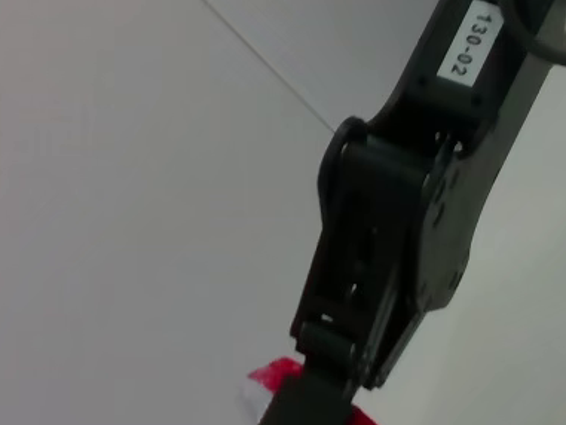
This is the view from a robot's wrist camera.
**Please report the distance between the lens and point (397, 61). Give it in cm. Round it.**
63 centimetres.

**Let me know the depth of point (135, 27). Give it in cm. Round it.**
51 centimetres.

**please estimate depth for point (18, 164)
Give it in cm. Round it.**
44 centimetres.

**How far off is point (364, 79) from whoever took this picture in cm? Round it.**
60 centimetres.

**Say the depth of point (271, 336). Give it in cm. Round it.**
49 centimetres.

